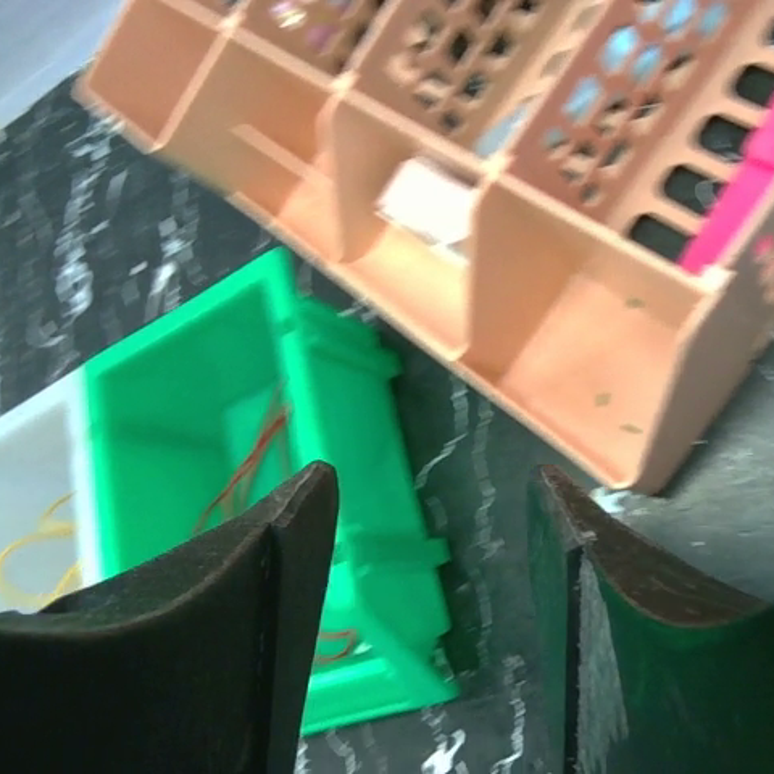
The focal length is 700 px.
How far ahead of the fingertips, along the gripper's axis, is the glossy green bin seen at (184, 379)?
About 14.0 centimetres
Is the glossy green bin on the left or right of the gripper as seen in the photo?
Left
